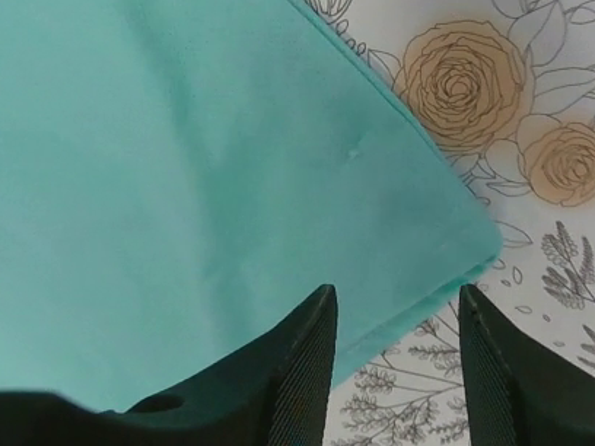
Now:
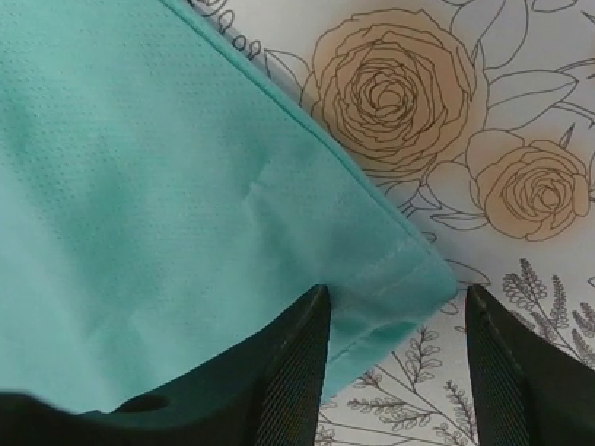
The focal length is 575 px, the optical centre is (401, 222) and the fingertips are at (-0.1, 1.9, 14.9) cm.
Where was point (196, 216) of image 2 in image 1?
[303, 178]
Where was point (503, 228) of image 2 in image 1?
[544, 194]
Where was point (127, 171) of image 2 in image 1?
[256, 138]
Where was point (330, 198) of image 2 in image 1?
[409, 167]
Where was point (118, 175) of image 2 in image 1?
[249, 142]
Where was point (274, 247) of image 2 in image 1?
[362, 205]
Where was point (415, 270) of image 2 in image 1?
[472, 230]
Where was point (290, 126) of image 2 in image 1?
[384, 105]
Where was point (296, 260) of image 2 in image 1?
[378, 217]
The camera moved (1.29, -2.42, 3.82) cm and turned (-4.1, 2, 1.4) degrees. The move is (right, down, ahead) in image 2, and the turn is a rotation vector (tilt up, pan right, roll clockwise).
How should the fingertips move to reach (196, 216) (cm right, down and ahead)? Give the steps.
Match in image 1: (303, 178)
Lens distortion: small
Corrected for the turn = (303, 178) rotated by (4.1, -2, -1.4) degrees = (280, 139)
Parallax in x = 280 − 196 = 84 px
Pixels from centre = 280 − 401 = -121 px
Depth = (focal length × move right − pixels from centre × move ahead) ÷ parallax = (575 × 1.29 − (-121) × 3.82) ÷ 84 = (741.75 − (-462.22)) ÷ 84 = 1203.97 ÷ 84 = 14.3 cm
Right of the camera = (x − centre x) × depth ÷ focal length = (196 − 401) × 14.3 ÷ 575 = -5.1 cm
Down from the camera = (y − centre y) × depth ÷ focal length = (216 − 222) × 14.3 ÷ 575 = -0.1 cm
Offset = (right, down, depth) − fingertips = (-5.1, -0.1, 14.3) − (-0.1, 1.9, 14.9) = (-5.0, -2.0, -0.6) cm
Between the fingers? no
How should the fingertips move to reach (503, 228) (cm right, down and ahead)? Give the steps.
Match in image 1: (544, 194)
Lens distortion: small
Corrected for the turn = (544, 194) rotated by (4.1, -2, -1.4) degrees = (522, 150)
Parallax in y = 150 − 228 = -78 px
Pixels from centre = 150 − 222 = -72 px
Depth = (focal length × move down − pixels from centre × move ahead) ÷ parallax = (575 × (-2.42) − (-72) × 3.82) ÷ (-78) = (-1391.5 − (-275.04)) ÷ (-78) = -1116.46 ÷ (-78) = 14.3 cm
Right of the camera = (x − centre x) × depth ÷ focal length = (503 − 401) × 14.3 ÷ 575 = 2.5 cm
Down from the camera = (y − centre y) × depth ÷ focal length = (228 − 222) × 14.3 ÷ 575 = 0.1 cm
Offset = (right, down, depth) − fingertips = (2.5, 0.1, 14.3) − (-0.1, 1.9, 14.9) = (2.6, -1.8, -0.6) cm
Between the fingers? maybe
